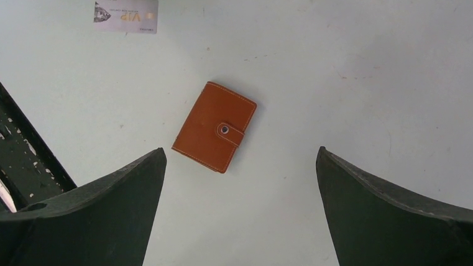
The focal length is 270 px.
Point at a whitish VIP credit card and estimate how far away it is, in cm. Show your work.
Position in the image: (124, 13)
Edge pixels: (94, 12), (157, 16)
Size in the image = sqrt((157 - 94)^2 + (16 - 12)^2) = 63 px
Physical size: about 8.6 cm
Depth = focal length * physical size / size in the image = 270 * 8.6 / 63 = 36.9 cm
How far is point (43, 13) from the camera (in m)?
0.362
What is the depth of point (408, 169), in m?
0.412
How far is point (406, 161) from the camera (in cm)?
41.3
